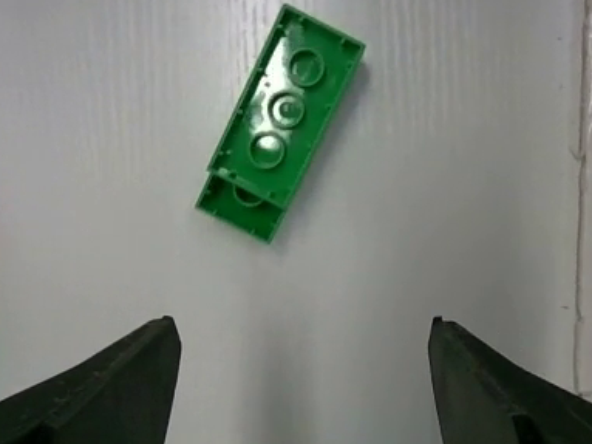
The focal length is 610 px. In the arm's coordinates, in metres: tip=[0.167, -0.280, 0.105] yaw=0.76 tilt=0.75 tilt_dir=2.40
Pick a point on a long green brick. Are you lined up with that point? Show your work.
Long green brick: at (297, 85)
Spot straight below the gripper: (327, 274)
Offset right in the picture ~ -0.008 m
Offset up in the picture ~ 0.071 m
Picture right, in the arm's axes = (cos(yaw), sin(yaw)) = (cos(0.76), sin(0.76)) = (0.725, 0.689)
Picture up, in the arm's axes = (-sin(yaw), cos(yaw)) = (-0.689, 0.725)
Move = offset right * picture right + offset up * picture up = -0.008 * (0.725, 0.689) + 0.071 * (-0.689, 0.725) = (-0.055, 0.046) m
New position = tip + move = (0.167, -0.280) + (-0.055, 0.046) = (0.112, -0.234) m
Distance to move = sqrt((-0.055)**2 + 0.046**2) = 0.072 m
Lined up (within 0.02 m)? 0.072 >= 0.02, so no
